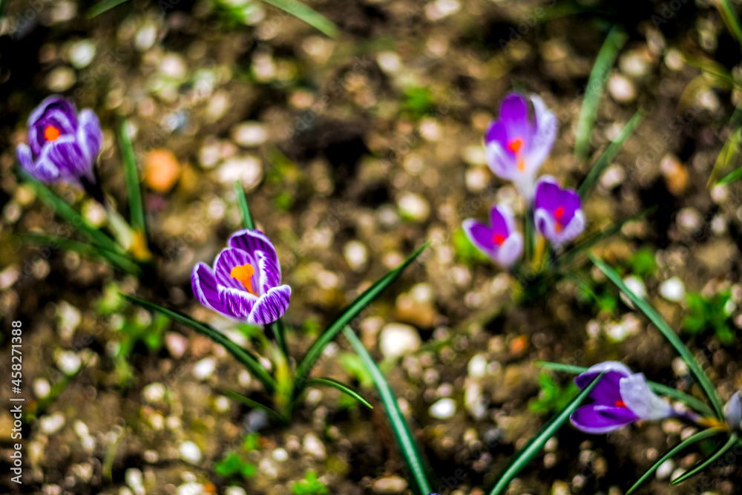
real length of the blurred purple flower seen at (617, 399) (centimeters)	4.3
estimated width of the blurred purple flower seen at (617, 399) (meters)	0.030
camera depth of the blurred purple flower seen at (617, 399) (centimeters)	31.6
